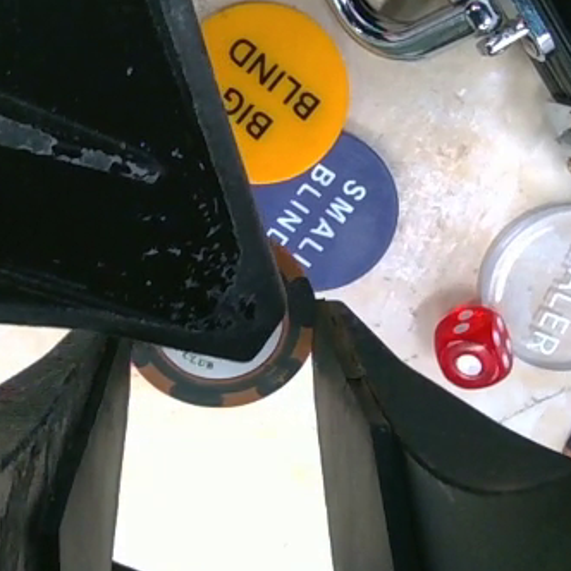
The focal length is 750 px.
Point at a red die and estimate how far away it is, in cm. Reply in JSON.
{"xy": [475, 343], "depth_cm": 20.6}
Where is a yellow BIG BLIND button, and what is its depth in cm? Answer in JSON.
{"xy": [282, 79], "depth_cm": 20.1}
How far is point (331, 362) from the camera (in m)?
0.11
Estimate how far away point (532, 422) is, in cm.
23.3
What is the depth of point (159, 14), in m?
0.08
